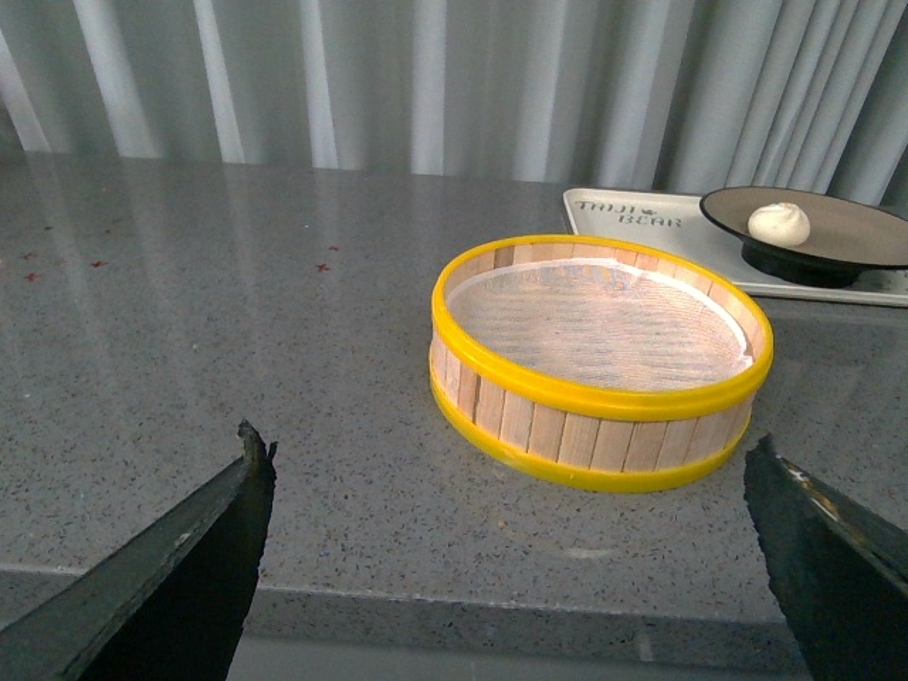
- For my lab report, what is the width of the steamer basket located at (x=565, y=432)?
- About 0.183 metres.
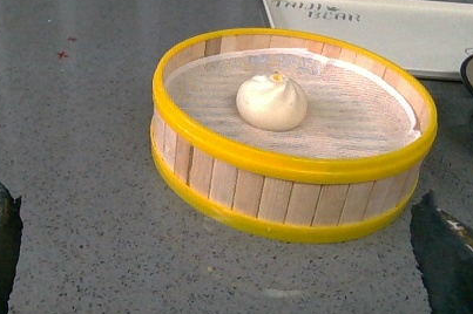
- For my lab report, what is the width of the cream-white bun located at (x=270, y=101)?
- About 0.056 metres.
